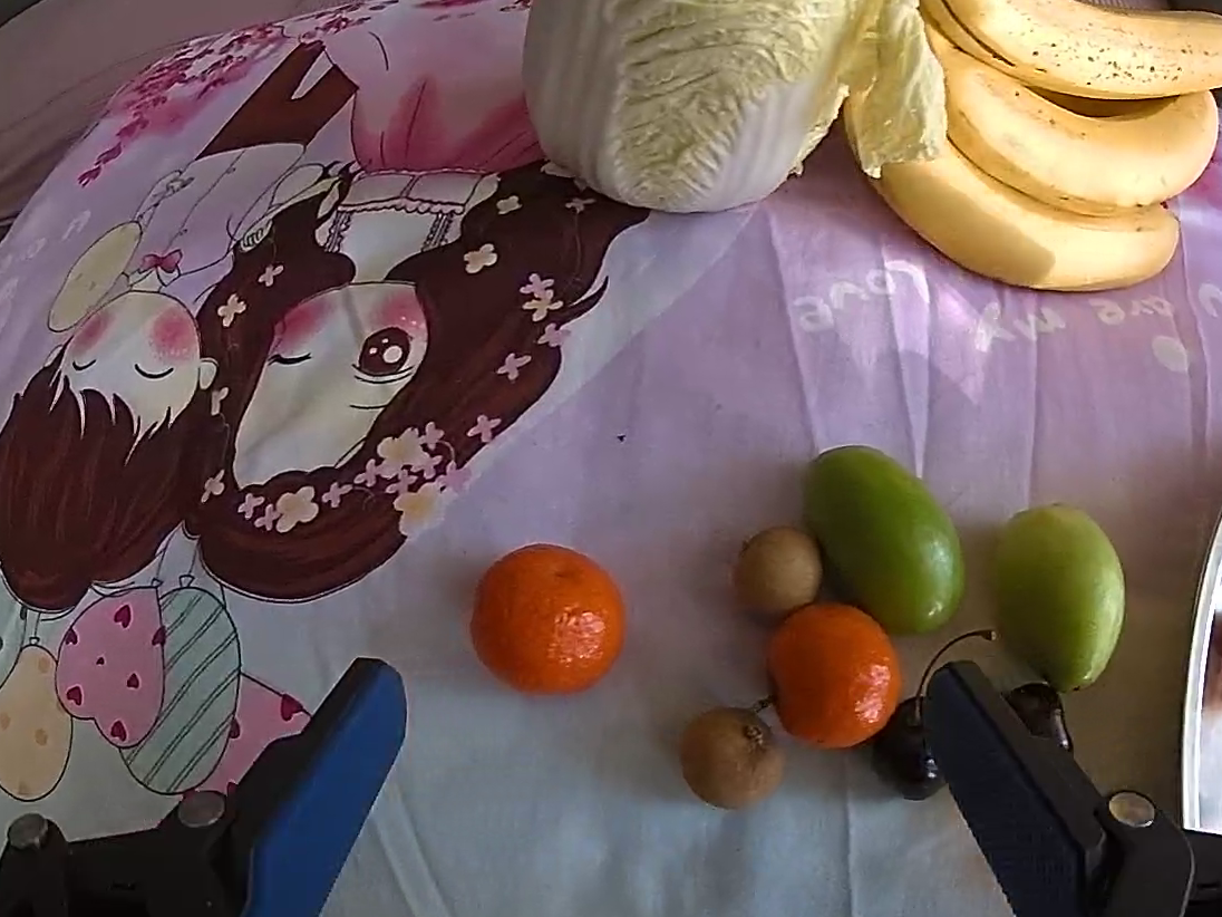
**Question:** To centre the dark cherry at (901, 756) in the frame, would a left or right pan of the camera help?
A: left
B: right
**Answer:** B

**Question:** In this photo, which way should my eyes move to go from the orange at (549, 616) to the dark cherry at (901, 756), left or right?
A: right
B: left
**Answer:** A

**Question:** Treated as a south-up map, would the orange at (549, 616) lie to the north of the dark cherry at (901, 756)?
A: no
B: yes
**Answer:** A

